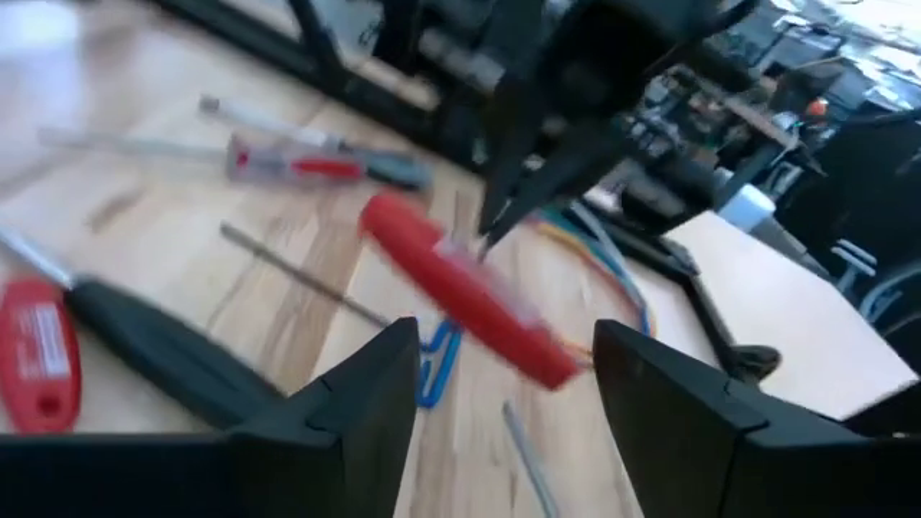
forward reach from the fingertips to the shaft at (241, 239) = 7.4 in.
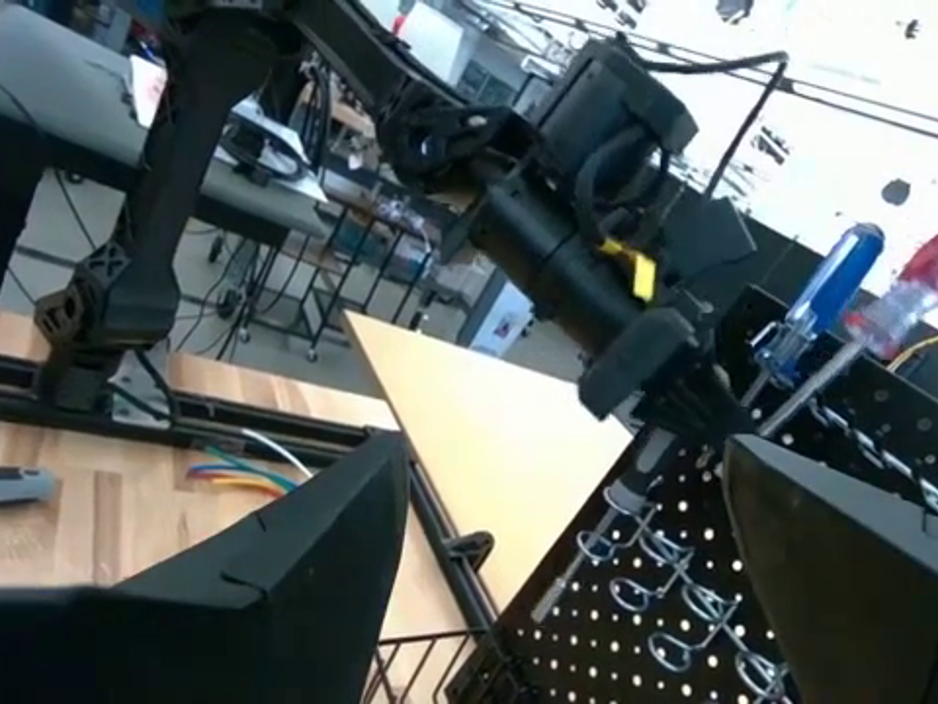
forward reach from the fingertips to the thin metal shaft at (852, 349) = 8.5 in.
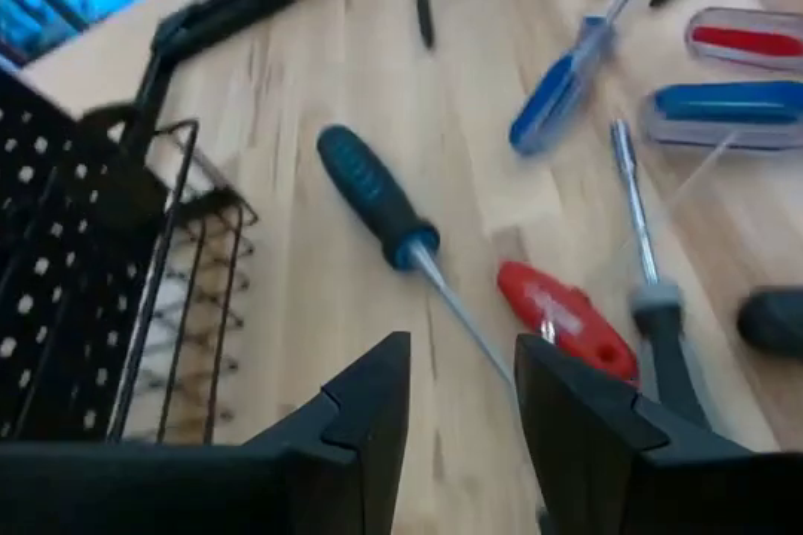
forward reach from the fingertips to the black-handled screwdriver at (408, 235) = 6.0 in.
